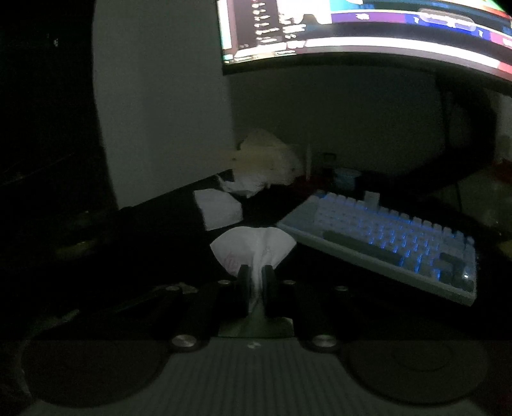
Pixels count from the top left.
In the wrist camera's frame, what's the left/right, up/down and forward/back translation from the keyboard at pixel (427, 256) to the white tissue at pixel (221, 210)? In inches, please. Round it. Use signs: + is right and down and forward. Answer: (-11, -2, 6)
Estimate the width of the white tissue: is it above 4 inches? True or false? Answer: false
